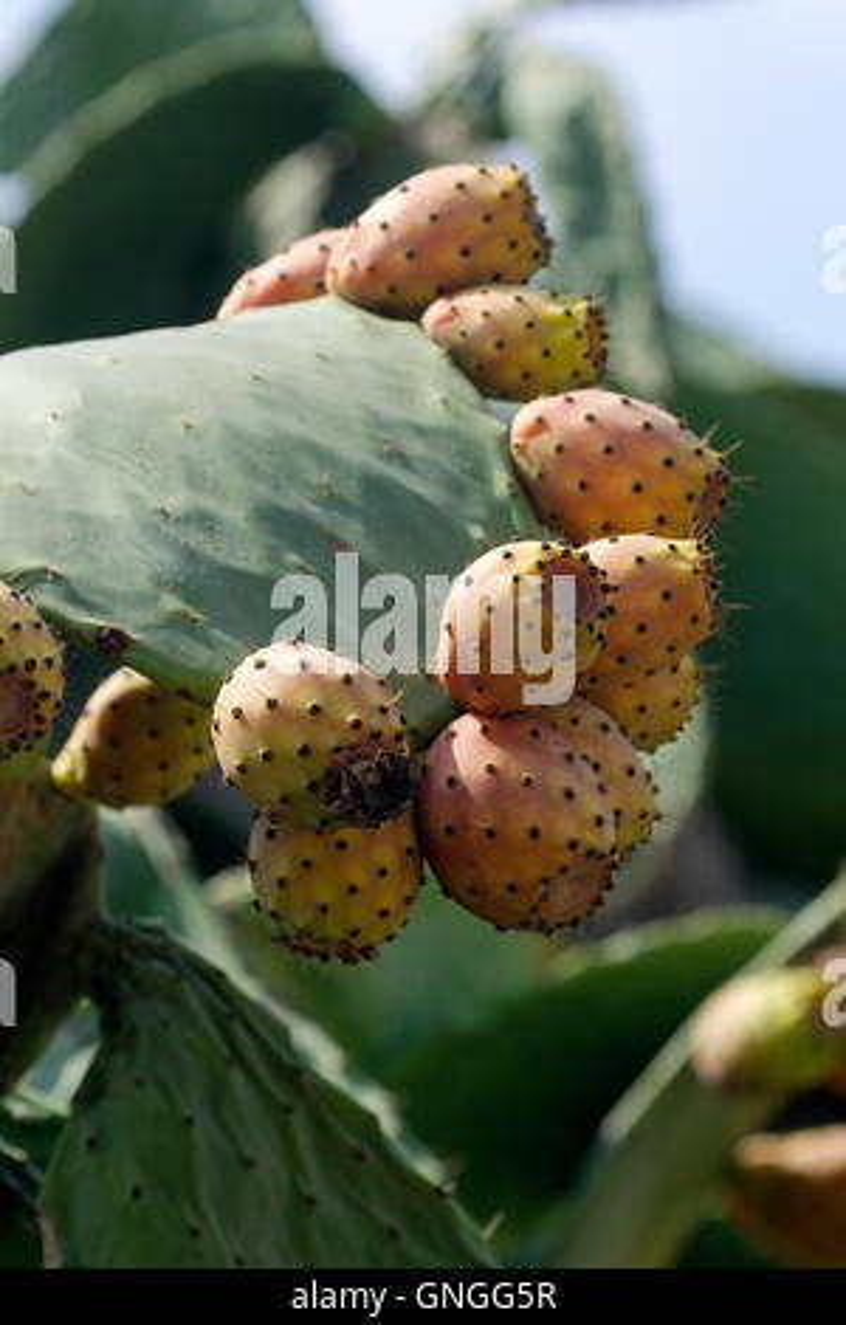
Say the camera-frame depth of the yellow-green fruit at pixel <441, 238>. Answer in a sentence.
The camera is separated from the yellow-green fruit at pixel <441, 238> by 121.7 cm.
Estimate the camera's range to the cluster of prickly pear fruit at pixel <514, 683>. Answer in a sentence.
The distance between the lens and the cluster of prickly pear fruit at pixel <514, 683> is 104.4 cm.
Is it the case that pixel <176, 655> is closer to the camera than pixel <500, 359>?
Yes.
